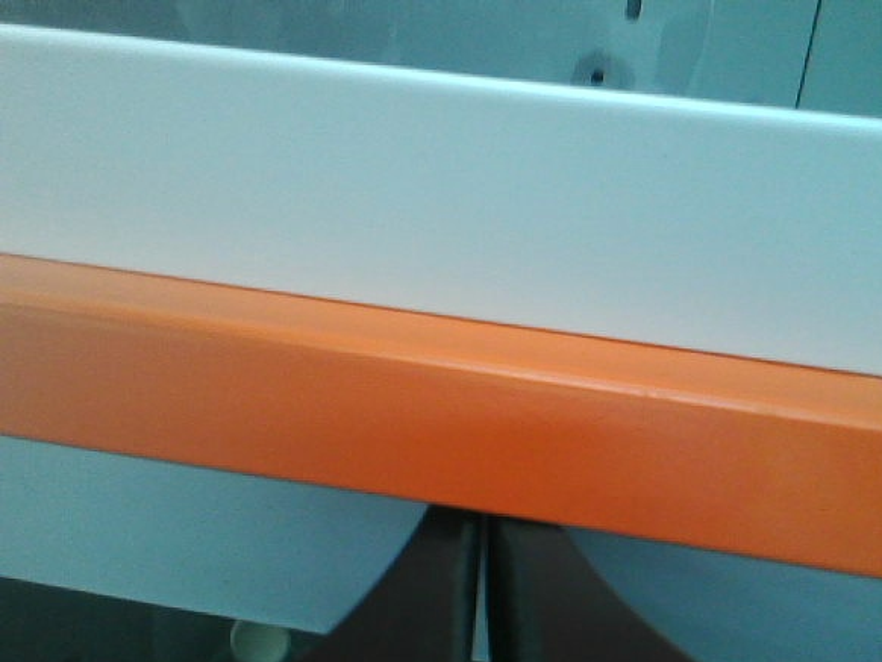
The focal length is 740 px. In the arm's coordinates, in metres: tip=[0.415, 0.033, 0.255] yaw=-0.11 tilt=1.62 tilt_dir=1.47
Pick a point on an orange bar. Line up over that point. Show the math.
Orange bar: at (755, 458)
Going straight down, the gripper lands at: (491, 525)
Error right in the image ≈ 0.034 m
Error up in the image ≈ -0.013 m, after correcting for the viewing angle (in raw pixels, the point is above the landing spot)
Image right, in the arm's axes = (cos(yaw), sin(yaw)) = (cos(-0.11), sin(-0.11)) = (0.994, -0.110)
Image up, in the arm's axes = (-sin(yaw), cos(yaw)) = (0.110, 0.994)
Move = error right × image right + error up × image up = 0.034 × (0.994, -0.110) + (-0.013) × (0.110, 0.994) = (0.032, -0.017) m
Goal = tip + move = (0.415, 0.033) + (0.032, -0.017) = (0.447, 0.016) m
Length of the move = √(0.032² + (-0.017)²) = 0.036 m
Lined up to begin with (within 0.02 m)? 0.036 ≥ 0.02, so no
